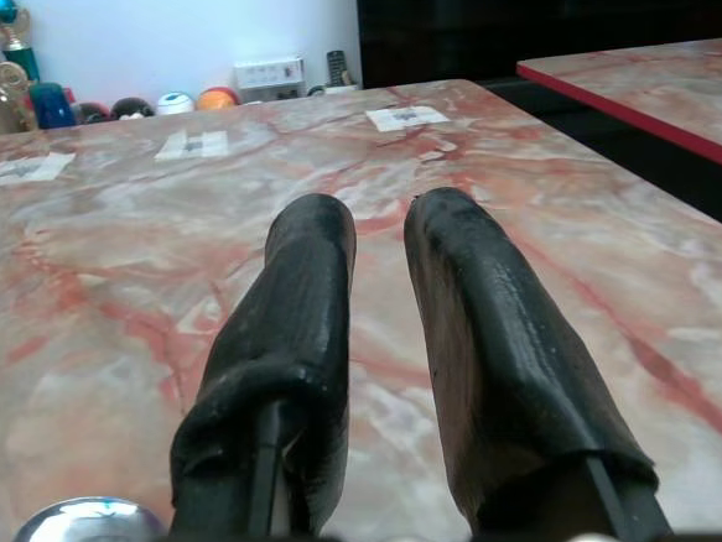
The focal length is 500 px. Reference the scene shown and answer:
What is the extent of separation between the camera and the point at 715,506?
0.206m

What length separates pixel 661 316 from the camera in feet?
1.023

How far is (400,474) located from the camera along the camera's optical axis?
0.232 meters

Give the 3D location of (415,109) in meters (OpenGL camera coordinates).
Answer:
(0.084, 0.249, -0.770)

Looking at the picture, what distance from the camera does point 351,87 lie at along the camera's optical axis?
4.208 ft

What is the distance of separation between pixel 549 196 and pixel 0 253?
0.519 m

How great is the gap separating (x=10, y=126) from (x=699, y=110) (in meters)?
1.406

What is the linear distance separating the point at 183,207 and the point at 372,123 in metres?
0.327

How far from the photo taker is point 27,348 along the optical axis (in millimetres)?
336

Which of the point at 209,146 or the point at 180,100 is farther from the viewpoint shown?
the point at 180,100

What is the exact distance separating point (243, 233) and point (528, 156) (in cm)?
33.1

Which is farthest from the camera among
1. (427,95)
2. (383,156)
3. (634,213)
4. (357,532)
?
(427,95)

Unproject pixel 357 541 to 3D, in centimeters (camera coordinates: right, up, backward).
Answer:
(-0.2, -11.3, -20.6)

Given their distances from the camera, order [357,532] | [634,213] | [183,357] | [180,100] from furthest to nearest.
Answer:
[180,100], [634,213], [183,357], [357,532]

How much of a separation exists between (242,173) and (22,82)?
0.891m

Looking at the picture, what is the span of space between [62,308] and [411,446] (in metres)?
0.287

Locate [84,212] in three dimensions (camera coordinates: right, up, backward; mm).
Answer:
(-295, 63, -533)

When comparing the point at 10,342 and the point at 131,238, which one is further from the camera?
the point at 131,238

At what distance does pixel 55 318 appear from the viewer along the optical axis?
0.365m

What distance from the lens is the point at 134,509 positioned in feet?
0.713

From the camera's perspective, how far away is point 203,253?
431 millimetres

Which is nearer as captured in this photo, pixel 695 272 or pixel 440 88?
pixel 695 272

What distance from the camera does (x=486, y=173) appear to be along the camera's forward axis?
533 millimetres
